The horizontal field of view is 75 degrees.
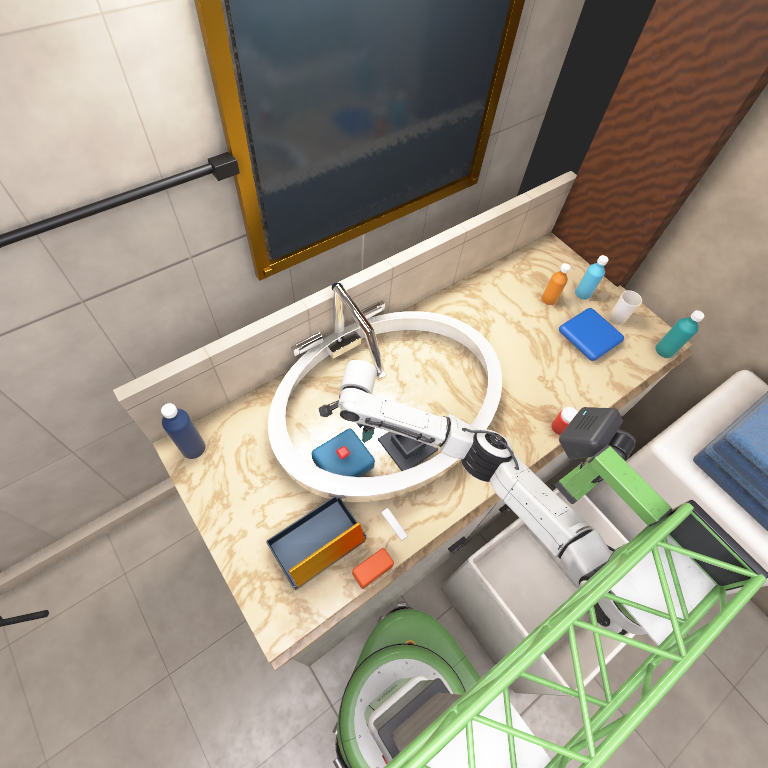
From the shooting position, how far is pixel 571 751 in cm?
60.0

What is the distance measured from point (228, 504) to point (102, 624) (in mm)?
1125

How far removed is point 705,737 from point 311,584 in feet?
5.839

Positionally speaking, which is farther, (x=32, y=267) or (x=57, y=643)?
(x=57, y=643)

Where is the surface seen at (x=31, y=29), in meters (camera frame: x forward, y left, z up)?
(0.855, 0.607, 0.611)

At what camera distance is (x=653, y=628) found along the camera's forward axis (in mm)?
761

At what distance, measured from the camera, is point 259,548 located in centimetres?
130.2

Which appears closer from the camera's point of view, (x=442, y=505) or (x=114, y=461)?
(x=442, y=505)

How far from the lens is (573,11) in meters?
1.603

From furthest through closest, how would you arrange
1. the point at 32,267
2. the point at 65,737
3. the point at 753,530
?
the point at 65,737
the point at 753,530
the point at 32,267

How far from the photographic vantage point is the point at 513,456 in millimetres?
1094

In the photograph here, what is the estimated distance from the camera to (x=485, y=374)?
163.0 cm

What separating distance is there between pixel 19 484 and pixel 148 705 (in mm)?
945

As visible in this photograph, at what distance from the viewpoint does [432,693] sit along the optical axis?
91.4 centimetres

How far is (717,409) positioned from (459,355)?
820 mm

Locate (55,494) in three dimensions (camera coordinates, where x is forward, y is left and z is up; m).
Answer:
(1.826, 1.208, -0.406)

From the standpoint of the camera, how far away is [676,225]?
1656 mm

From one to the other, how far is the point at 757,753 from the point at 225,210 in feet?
8.871

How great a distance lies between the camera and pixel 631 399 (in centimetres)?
165.1

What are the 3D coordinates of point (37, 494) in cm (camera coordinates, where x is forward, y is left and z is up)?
(176.5, 123.2, -39.3)

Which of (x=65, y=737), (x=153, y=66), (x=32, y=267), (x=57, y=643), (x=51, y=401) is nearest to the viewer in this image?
(x=153, y=66)

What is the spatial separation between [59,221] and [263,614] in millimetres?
1025

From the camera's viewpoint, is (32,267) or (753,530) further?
(753,530)
